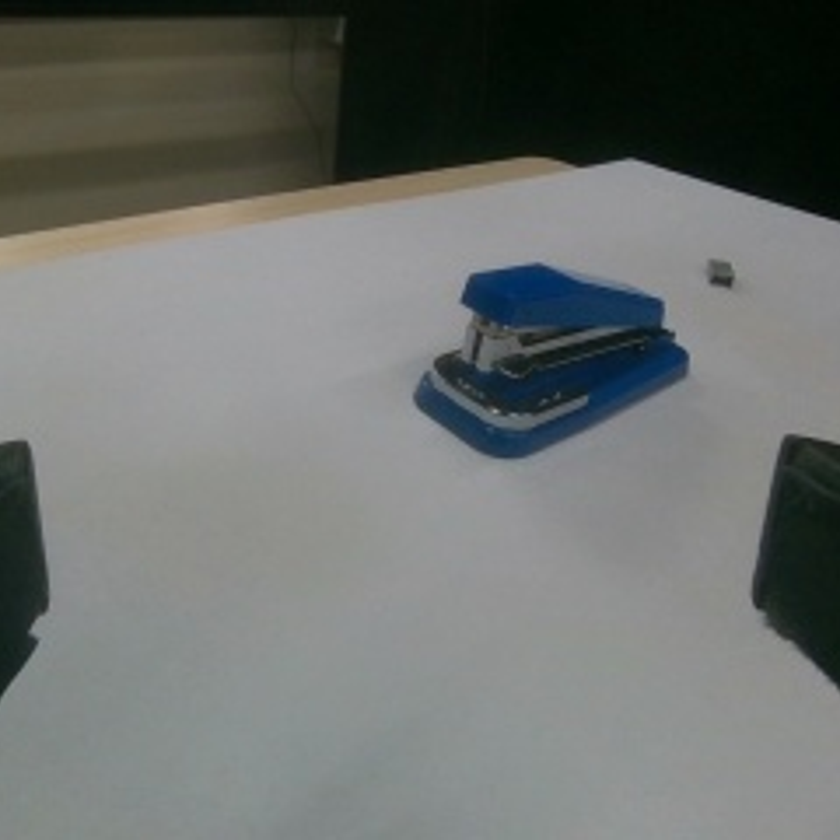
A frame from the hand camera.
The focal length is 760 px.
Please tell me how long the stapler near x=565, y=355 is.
~4.2 in
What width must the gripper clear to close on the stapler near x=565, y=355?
~2.8 in
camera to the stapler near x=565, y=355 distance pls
~12.2 in
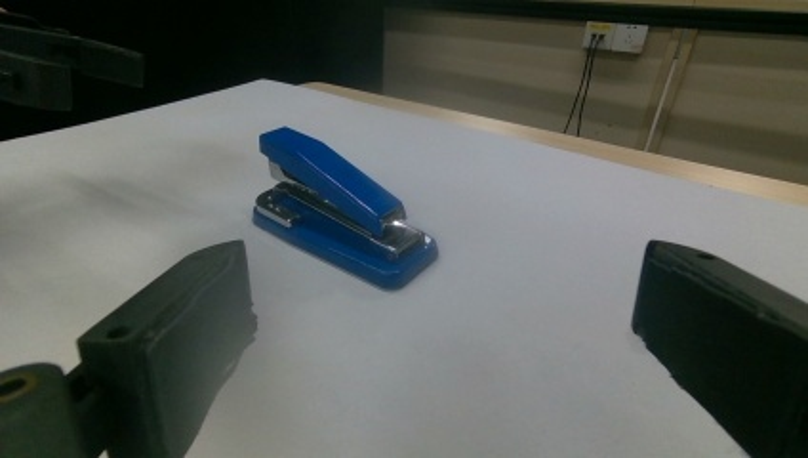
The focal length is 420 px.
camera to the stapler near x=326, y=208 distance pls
~10.3 in
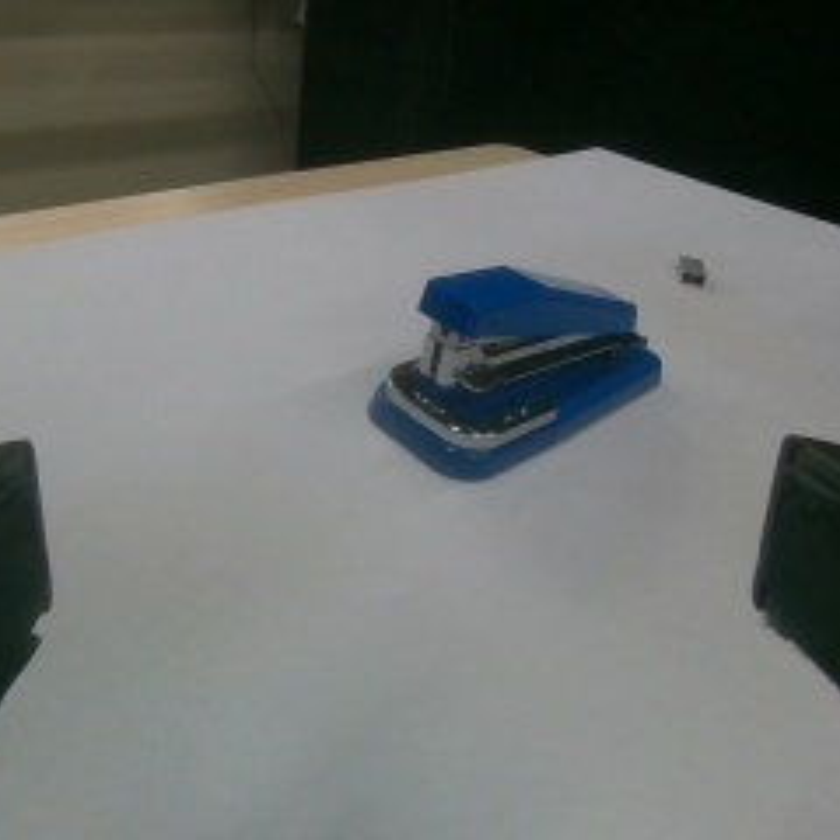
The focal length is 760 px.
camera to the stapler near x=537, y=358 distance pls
~11.3 in
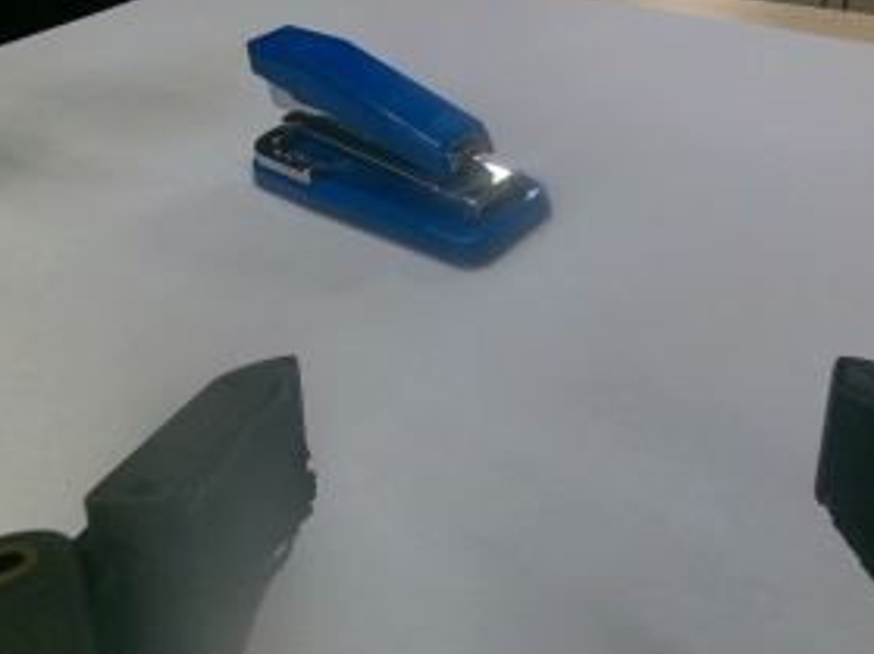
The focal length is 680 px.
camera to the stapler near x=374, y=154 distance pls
~10.1 in
